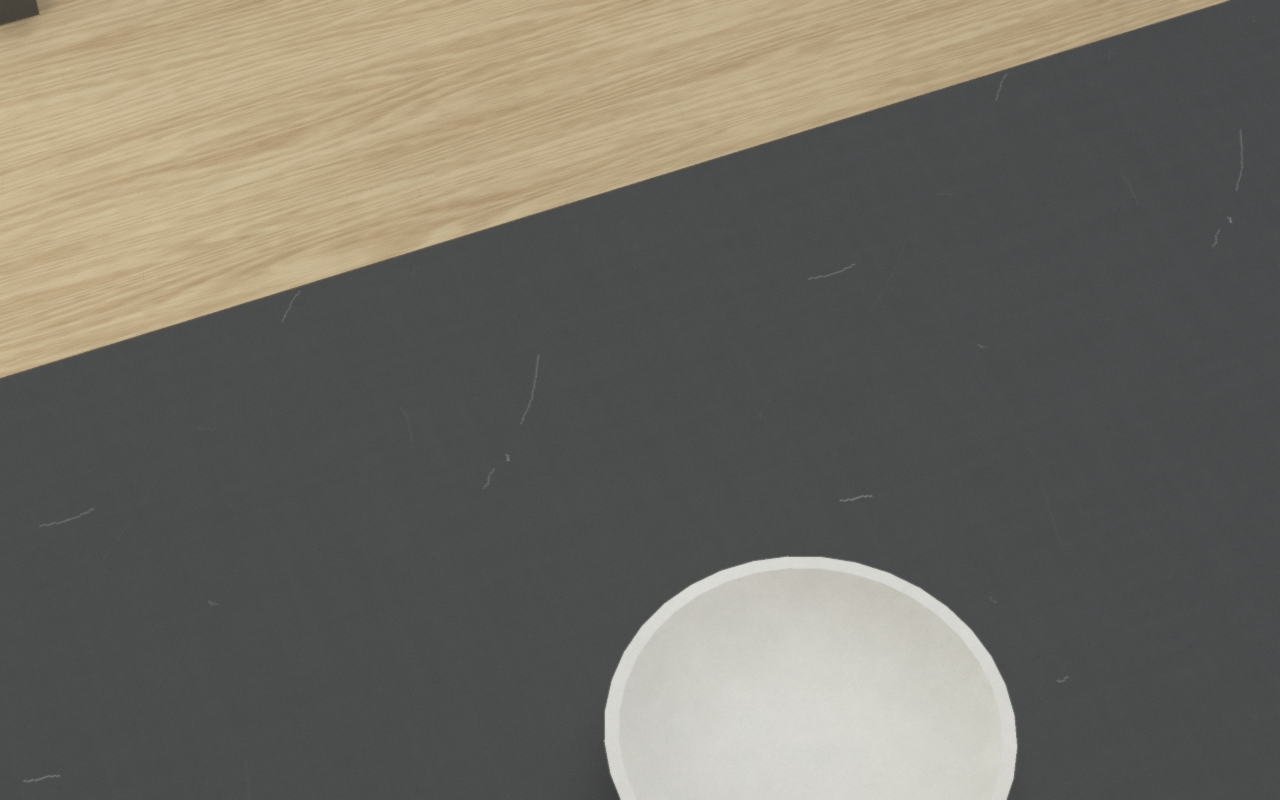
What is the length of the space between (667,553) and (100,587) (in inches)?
5.06

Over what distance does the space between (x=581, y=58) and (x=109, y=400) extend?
1065mm

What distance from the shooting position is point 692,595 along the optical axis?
0.603 m

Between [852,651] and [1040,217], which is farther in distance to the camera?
[1040,217]

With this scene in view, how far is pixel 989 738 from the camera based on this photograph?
0.588 metres

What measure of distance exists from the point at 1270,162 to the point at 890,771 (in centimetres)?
20.9

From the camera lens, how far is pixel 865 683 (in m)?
0.610

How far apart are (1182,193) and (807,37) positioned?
1025 mm

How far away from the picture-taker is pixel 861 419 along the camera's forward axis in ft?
2.162

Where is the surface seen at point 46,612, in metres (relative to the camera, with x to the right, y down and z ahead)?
(-0.133, 0.048, 0.624)

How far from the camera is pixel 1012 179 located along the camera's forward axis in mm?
705

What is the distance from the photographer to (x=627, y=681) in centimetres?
59.0

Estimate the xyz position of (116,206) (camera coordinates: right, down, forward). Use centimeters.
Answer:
(-30.6, -11.3, 162.4)

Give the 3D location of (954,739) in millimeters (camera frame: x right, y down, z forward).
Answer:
(67, 73, 596)

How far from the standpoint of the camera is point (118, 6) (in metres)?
1.720

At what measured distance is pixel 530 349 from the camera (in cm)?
67.0

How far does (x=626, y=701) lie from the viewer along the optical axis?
589mm

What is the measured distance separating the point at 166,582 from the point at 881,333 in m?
0.181

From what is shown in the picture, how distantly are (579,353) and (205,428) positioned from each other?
0.298ft

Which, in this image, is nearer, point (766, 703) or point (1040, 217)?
point (766, 703)
